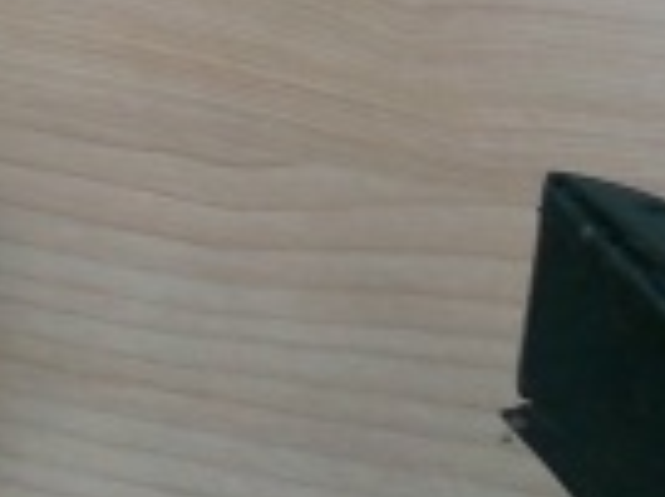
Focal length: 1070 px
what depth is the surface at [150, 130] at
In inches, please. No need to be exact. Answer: around 8 inches
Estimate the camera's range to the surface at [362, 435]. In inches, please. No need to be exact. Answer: around 7 inches
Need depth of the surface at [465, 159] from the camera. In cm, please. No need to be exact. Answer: around 20 centimetres
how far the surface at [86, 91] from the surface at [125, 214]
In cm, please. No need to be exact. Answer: around 3 centimetres
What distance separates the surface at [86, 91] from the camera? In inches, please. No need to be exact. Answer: around 8 inches
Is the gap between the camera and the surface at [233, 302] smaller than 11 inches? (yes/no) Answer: yes
